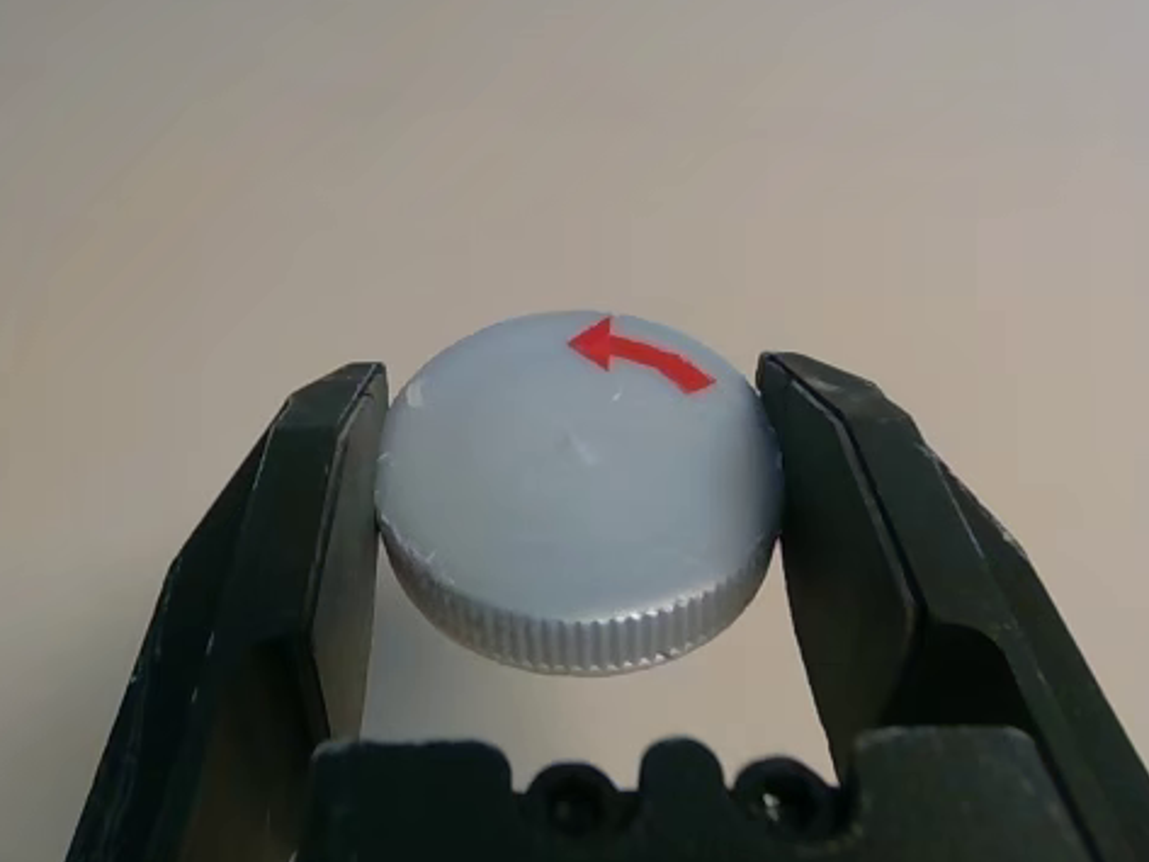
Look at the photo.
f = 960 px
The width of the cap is 48 millimeters.
